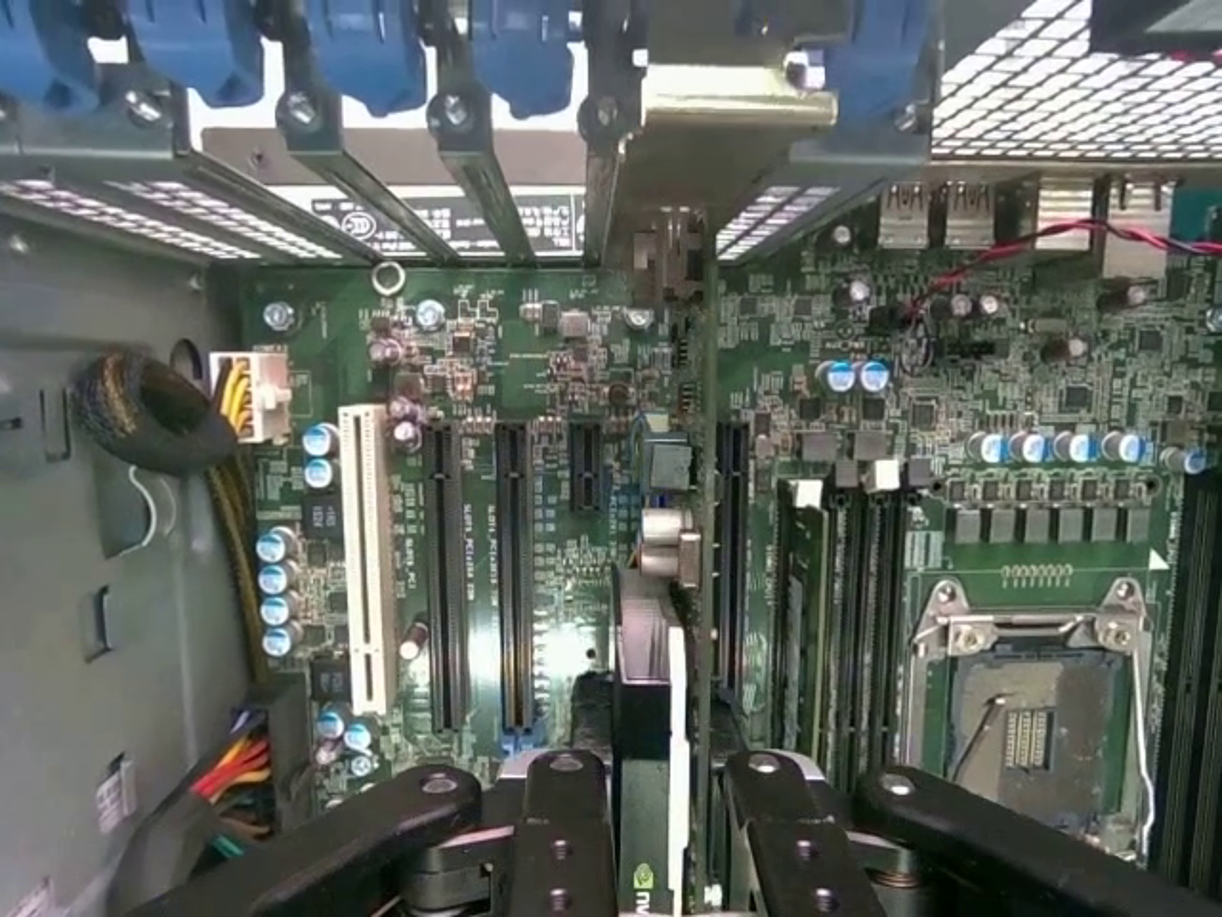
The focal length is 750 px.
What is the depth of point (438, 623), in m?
0.217
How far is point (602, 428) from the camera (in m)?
0.205
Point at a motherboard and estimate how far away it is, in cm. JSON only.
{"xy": [948, 488], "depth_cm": 22.0}
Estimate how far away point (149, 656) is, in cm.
17.6
